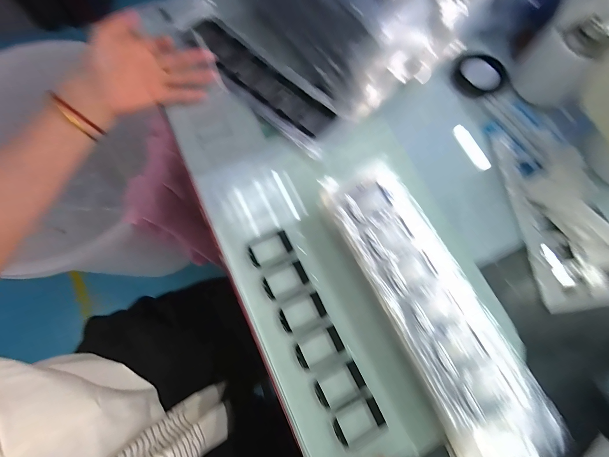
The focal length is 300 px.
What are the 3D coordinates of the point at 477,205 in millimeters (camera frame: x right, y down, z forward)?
(317, -42, 547)

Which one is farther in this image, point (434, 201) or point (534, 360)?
point (434, 201)

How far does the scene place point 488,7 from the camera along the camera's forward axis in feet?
1.481

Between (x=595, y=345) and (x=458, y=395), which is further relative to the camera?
(x=595, y=345)

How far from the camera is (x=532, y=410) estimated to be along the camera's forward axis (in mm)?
263

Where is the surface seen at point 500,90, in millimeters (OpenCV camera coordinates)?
(290, -204, 442)

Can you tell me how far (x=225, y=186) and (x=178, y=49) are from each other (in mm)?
194

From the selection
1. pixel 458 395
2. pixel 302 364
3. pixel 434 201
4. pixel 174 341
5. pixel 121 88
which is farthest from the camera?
pixel 434 201

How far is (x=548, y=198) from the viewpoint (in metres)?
0.380

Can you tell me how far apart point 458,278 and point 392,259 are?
0.069 meters

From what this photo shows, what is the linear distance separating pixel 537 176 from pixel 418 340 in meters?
0.288

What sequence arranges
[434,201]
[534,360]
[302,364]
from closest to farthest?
[302,364]
[534,360]
[434,201]

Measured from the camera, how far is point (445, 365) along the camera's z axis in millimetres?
275

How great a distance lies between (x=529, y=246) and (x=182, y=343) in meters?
0.545

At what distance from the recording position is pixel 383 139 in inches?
21.86

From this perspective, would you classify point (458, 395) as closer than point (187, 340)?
Yes

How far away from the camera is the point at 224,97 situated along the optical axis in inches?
15.89

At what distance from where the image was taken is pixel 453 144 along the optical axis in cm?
53.4

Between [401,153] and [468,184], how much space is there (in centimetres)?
13.3

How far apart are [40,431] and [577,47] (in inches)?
25.74

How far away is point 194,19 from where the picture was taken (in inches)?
16.97

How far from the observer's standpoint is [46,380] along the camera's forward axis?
0.745ft

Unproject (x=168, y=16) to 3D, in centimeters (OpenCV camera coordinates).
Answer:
(-19.9, -30.9, 43.6)
